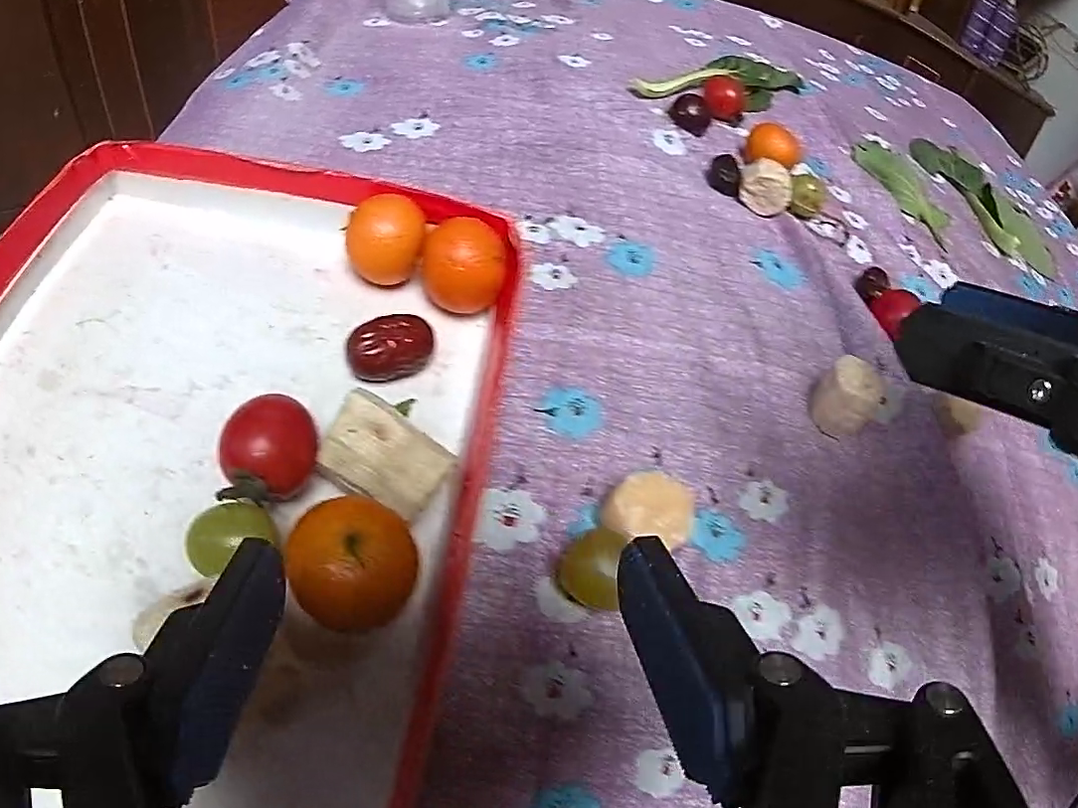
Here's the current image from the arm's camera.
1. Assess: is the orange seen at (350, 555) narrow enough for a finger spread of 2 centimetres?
no
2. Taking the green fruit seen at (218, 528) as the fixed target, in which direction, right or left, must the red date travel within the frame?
left
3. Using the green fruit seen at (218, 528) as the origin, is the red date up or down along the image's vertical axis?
up
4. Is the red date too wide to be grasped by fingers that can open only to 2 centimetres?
yes
